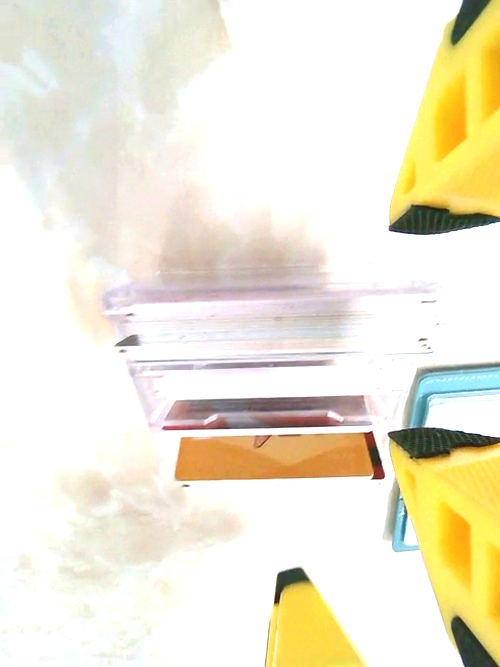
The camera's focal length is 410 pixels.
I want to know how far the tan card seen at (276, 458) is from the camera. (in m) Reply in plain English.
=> 0.181 m from the camera.
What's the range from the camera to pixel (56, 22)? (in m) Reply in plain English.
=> The camera is 0.140 m from pixel (56, 22).
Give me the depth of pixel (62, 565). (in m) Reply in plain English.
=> 0.317 m, roughly.
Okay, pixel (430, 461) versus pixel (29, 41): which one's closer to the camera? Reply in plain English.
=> Pixel (430, 461), I think.
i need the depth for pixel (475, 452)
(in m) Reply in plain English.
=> I'd say 0.078 m.
